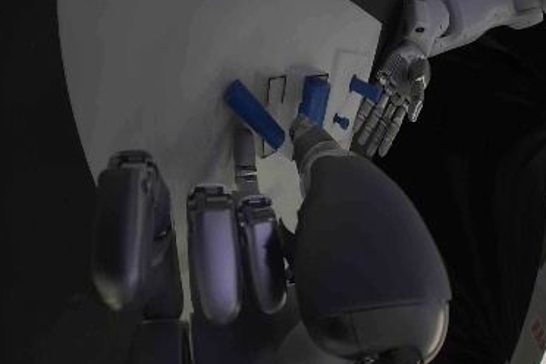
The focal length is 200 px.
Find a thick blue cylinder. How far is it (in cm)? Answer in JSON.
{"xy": [237, 97], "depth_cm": 11.6}
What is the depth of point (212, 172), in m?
0.135
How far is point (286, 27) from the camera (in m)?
0.136
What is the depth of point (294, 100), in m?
0.178
